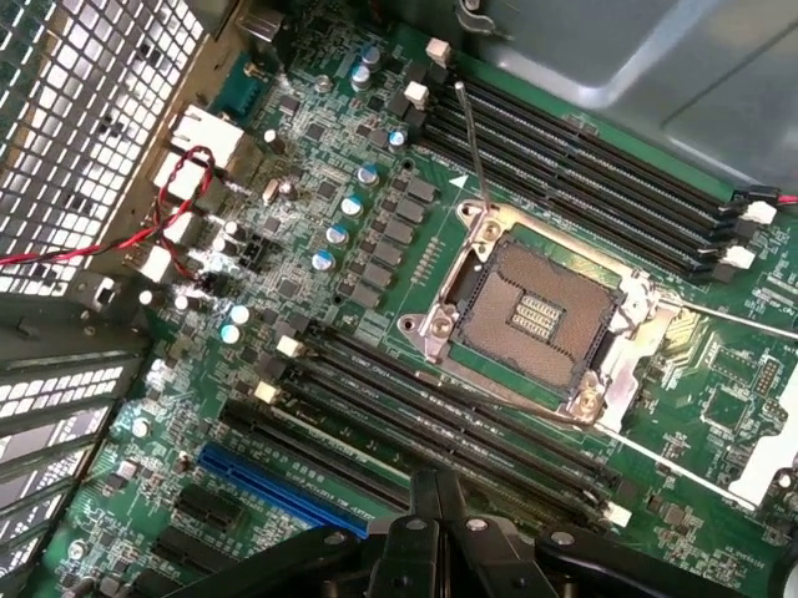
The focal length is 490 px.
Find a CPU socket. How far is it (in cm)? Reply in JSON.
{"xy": [575, 333], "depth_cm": 21.1}
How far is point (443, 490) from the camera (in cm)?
12.9
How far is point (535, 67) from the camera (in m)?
0.212
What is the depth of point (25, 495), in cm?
18.1
